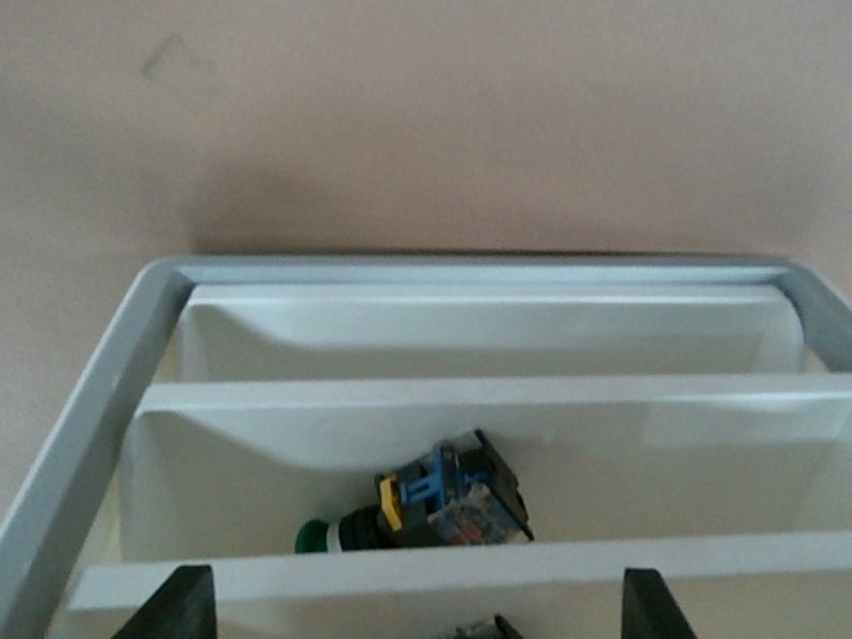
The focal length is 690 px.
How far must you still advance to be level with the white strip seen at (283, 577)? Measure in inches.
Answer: about 0.2 in
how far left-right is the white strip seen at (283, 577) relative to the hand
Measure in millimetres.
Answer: left by 34 mm
